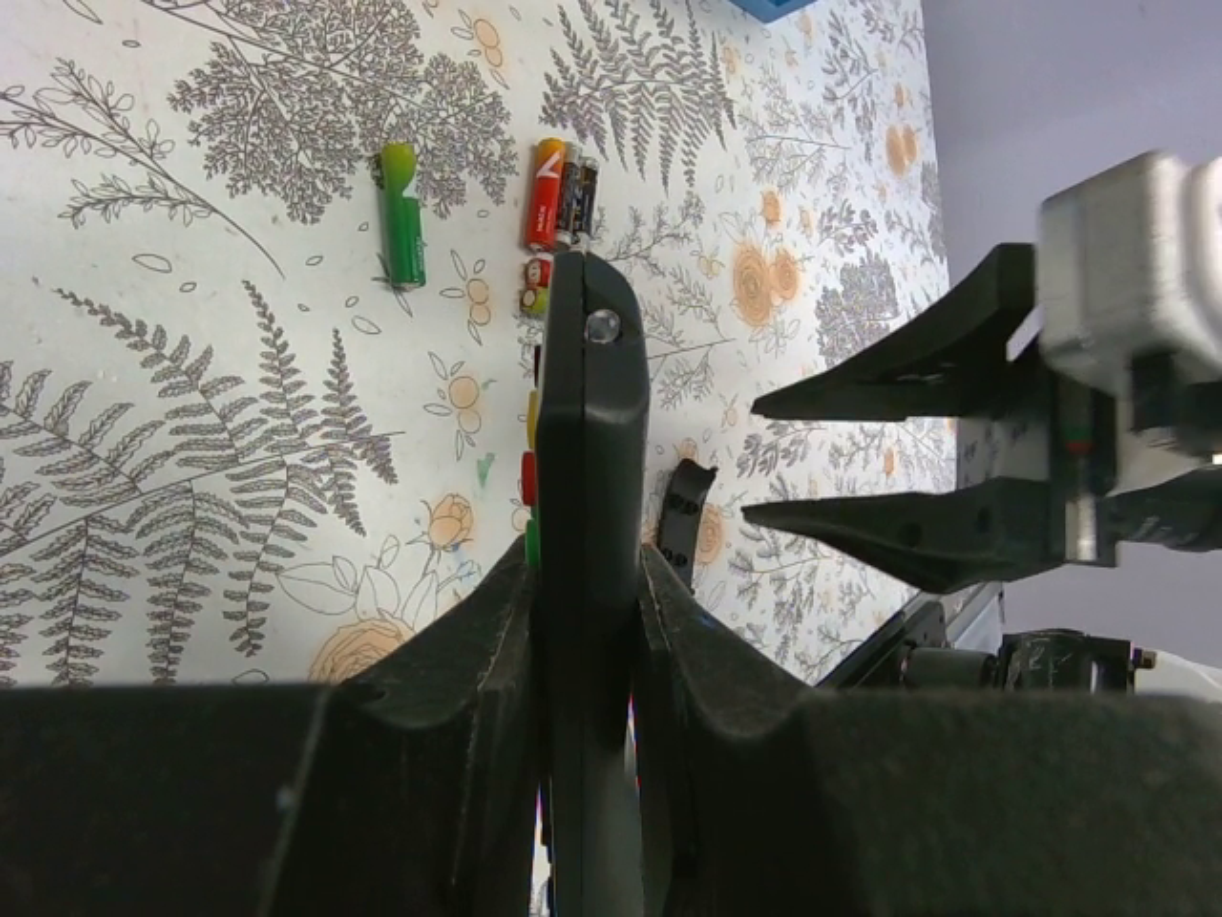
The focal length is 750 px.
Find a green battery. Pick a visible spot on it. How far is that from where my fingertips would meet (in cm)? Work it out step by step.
Where the fingertips would meet: pixel (589, 556), depth ≈ 14.9 cm
Green battery: pixel (401, 209), depth ≈ 22.9 cm
Forward = object depth - fingertip depth = 22.9 - 14.9 = 8.0 cm
Right of the fingertips ≈ -5.8 cm
Down from the fingertips ≈ -9.6 cm
Total distance = √(forward² + right² + down²) = √(8.0² + (-5.8)² + (-9.6)²) = 13.8 cm
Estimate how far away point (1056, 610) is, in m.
0.730
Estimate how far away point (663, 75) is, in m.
0.352
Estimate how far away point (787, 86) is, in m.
0.450
